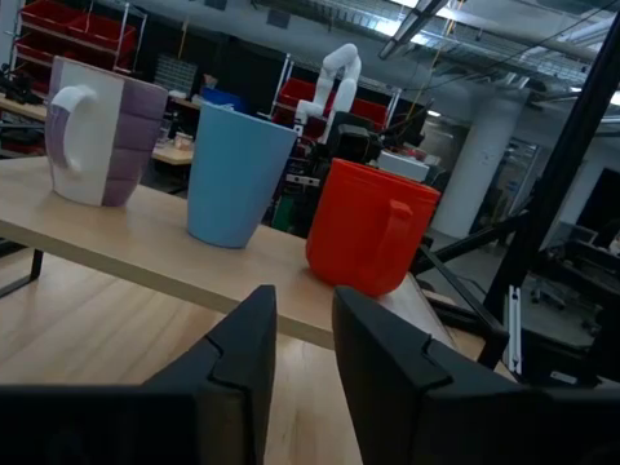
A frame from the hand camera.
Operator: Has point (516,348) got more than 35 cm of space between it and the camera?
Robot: yes
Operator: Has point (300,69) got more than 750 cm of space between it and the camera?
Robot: no
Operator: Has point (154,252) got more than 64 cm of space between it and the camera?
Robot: no
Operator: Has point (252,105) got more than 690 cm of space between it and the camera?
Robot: no
